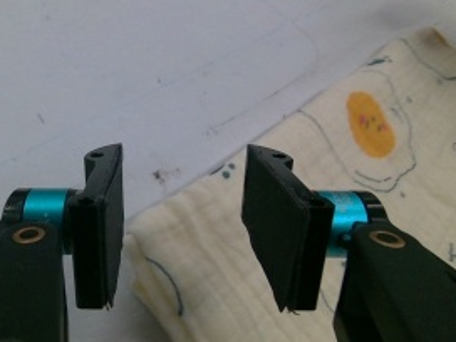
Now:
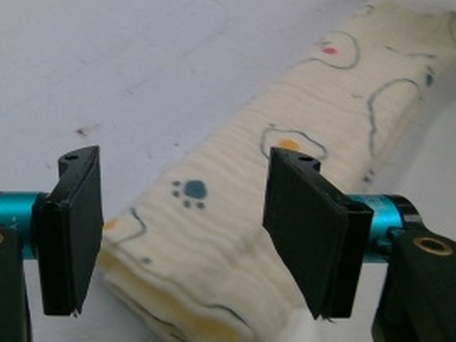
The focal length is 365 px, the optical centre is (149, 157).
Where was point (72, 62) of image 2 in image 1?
[147, 80]
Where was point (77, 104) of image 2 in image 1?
[153, 137]
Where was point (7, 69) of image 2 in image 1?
[69, 74]
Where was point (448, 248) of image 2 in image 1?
on the gripper
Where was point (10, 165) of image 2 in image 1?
hidden
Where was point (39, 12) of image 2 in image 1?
[108, 8]
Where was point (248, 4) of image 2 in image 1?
[339, 44]
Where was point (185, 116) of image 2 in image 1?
hidden
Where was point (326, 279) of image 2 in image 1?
on the gripper
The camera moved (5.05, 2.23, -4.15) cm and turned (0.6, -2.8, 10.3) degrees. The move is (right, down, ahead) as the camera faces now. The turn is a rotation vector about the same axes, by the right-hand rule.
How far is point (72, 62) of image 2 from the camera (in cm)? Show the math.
In image 1: (147, 80)
Lens distortion: small
Corrected for the turn = (147, 80) rotated by (-0.6, 2.8, -10.3) degrees = (151, 84)
Shift in x = 151 - 72 = 79 px
Pixels from centre = 151 - 149 = 2 px
Depth = (focal length × move right - pixels from centre × move ahead) / shift = (365 × 5.05 - 2 × (-4.15)) / 79 = (1843.25 - (-8.3)) / 79 = 1851.55 / 79 = 23.4 cm
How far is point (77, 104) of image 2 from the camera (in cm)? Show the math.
In image 1: (153, 137)
Lens distortion: small
Corrected for the turn = (153, 137) rotated by (-0.6, 2.8, -10.3) degrees = (167, 139)
Shift in x = 167 - 77 = 90 px
Pixels from centre = 167 - 149 = 18 px
Depth = (focal length × move right - pixels from centre × move ahead) / shift = (365 × 5.05 - 18 × (-4.15)) / 90 = (1843.25 - (-74.7)) / 90 = 1917.95 / 90 = 21.3 cm
